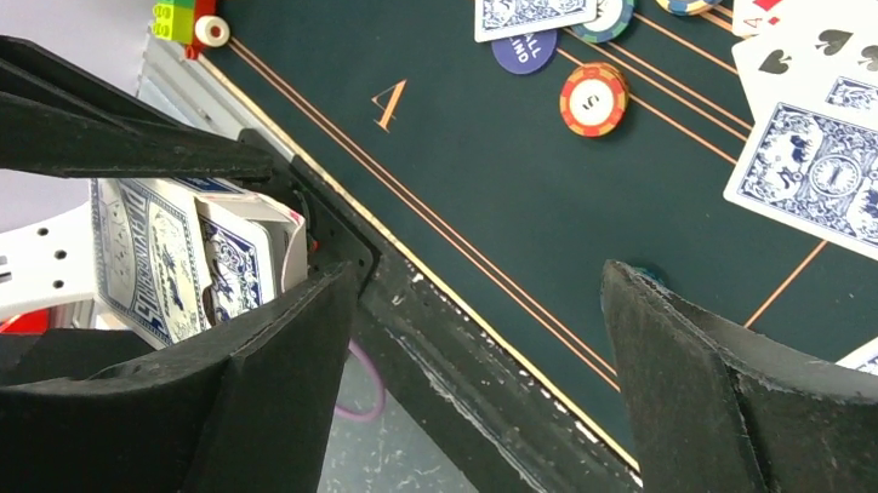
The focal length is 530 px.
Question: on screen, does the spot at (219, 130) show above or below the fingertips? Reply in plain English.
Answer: The spot at (219, 130) appears above the fingertips in the picture.

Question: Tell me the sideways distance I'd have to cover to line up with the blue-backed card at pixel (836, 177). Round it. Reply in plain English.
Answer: The lateral move that lines the hand up with the blue-backed card at pixel (836, 177) is 0.18 m right.

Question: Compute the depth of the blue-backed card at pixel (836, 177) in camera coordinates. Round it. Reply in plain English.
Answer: The blue-backed card at pixel (836, 177) appears at a camera distance of 0.26 m.

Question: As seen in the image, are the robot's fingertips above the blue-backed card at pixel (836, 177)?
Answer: No.

